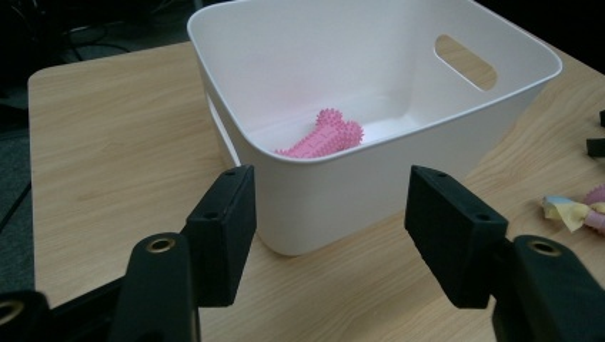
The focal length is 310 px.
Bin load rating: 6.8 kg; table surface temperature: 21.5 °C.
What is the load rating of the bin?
The bin's load rating is 6.8 kg.
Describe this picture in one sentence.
A black two-fingered gripper is held open over a wooden table, in front of a white plastic bin with a bumpy pink object inside.
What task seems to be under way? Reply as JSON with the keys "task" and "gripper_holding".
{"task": "probably moving small objects into or out of a container", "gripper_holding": null}
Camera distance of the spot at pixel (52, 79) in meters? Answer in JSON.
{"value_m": 0.399}
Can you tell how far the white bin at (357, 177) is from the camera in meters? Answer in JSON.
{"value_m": 0.193}
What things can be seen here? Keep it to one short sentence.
There is a white bin, a bumpy pink object, a pink and pale multicoloured item, a wood-look table and black gripper fingers.
